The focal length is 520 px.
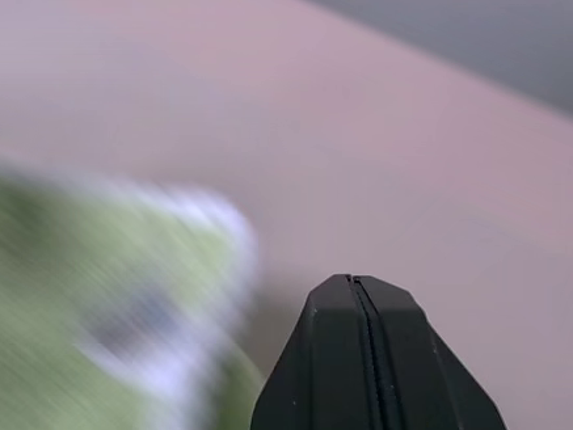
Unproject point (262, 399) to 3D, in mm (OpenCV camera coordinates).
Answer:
(-3, 24, 67)

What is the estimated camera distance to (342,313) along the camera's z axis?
74 mm

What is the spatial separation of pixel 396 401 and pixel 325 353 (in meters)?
0.011

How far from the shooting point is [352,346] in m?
0.068

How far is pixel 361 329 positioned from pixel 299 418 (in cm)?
1.6

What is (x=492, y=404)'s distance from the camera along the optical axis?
64 millimetres

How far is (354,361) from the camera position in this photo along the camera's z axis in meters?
0.066

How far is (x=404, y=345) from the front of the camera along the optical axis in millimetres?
69

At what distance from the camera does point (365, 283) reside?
8.5cm

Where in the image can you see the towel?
(12,358)

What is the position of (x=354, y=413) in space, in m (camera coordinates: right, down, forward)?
(0.008, 0.023, 0.060)

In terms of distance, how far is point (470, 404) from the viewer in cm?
6.4

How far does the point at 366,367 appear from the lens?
0.216ft
